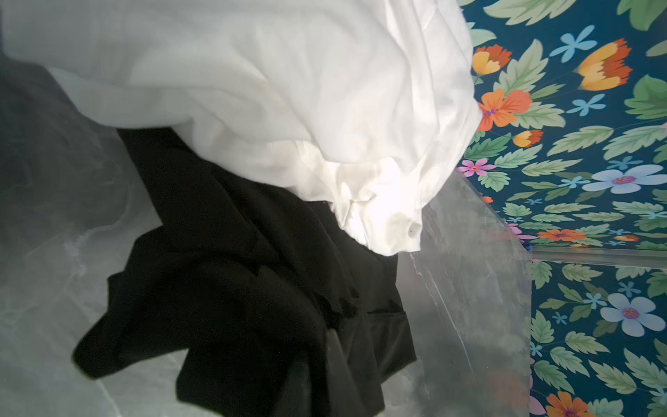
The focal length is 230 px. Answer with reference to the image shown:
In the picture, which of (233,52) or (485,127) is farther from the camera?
(485,127)

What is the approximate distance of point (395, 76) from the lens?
10.8 centimetres

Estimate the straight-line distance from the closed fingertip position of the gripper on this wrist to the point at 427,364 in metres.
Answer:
0.30

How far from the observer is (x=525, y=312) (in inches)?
23.69

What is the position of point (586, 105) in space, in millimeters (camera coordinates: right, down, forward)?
(329, -122, 287)

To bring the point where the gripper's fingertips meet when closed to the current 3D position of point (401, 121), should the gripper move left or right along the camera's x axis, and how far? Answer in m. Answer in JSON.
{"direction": "right", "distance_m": 0.046}

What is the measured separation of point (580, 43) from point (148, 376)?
0.45 m

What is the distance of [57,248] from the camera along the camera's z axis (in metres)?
0.12

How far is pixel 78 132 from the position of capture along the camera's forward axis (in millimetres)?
129

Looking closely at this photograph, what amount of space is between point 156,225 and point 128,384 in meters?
0.09

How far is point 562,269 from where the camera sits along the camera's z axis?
0.66 meters

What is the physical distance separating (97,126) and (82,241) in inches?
2.43

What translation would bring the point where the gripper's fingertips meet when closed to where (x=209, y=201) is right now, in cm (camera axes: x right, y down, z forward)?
(-5.3, -5.5, 1.7)

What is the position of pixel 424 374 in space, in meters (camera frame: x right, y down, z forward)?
(0.139, 0.205, 0.312)

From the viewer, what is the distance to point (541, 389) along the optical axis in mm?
604

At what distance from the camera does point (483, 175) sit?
459 millimetres

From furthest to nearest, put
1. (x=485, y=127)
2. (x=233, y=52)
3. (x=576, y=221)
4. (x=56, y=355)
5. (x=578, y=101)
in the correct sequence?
(x=576, y=221), (x=485, y=127), (x=578, y=101), (x=56, y=355), (x=233, y=52)

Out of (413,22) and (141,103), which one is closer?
(141,103)

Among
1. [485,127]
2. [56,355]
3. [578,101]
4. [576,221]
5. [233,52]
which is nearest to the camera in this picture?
[233,52]

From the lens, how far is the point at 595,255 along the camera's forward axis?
60.5cm

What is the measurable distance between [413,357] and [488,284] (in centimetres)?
35.1

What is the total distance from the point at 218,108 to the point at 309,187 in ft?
0.24

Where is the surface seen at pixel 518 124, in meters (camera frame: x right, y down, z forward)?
(0.286, -0.118, 0.336)

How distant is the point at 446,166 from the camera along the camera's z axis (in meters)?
0.22

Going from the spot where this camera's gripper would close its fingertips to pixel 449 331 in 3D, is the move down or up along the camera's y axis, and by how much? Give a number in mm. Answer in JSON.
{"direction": "down", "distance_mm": 123}

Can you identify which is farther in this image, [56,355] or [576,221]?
[576,221]

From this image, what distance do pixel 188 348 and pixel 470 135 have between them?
262 mm
